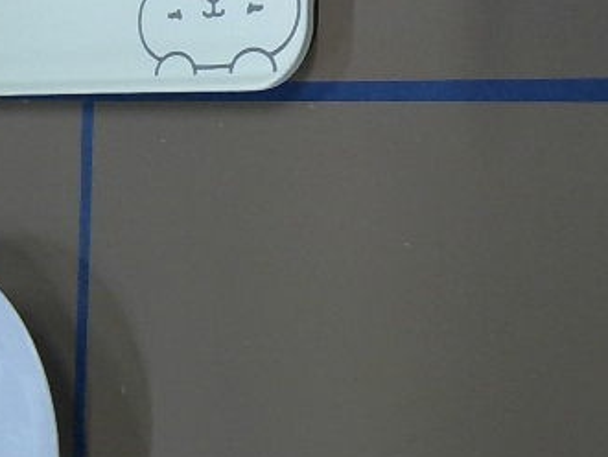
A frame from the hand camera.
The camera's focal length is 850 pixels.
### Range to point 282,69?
Roughly 0.43 m

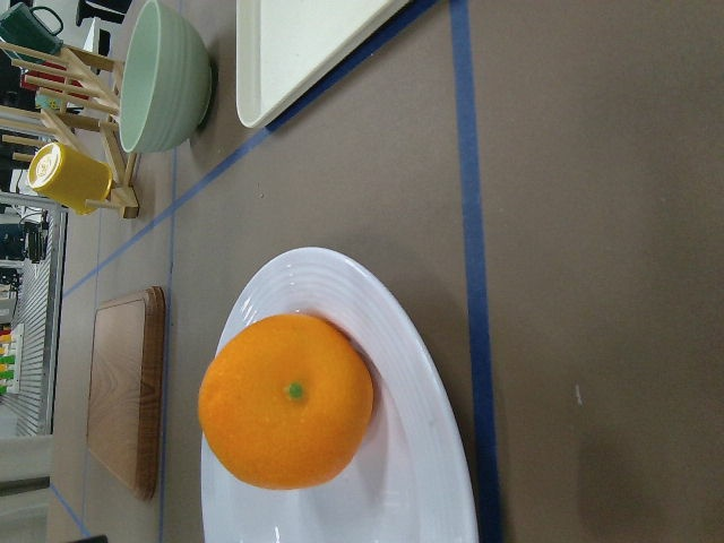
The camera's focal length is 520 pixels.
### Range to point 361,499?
Roughly 0.24 m

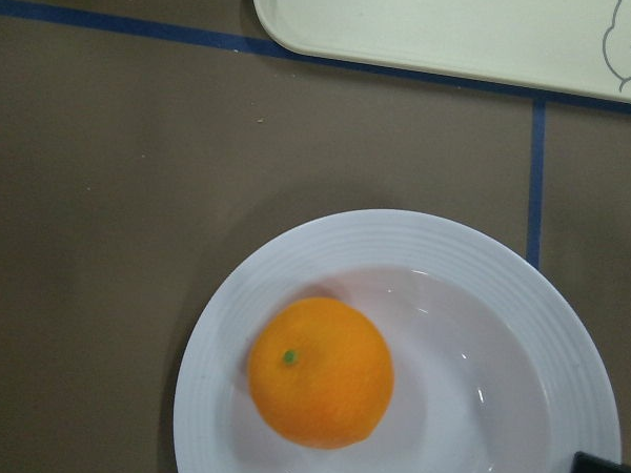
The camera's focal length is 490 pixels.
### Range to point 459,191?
Roughly 0.33 m

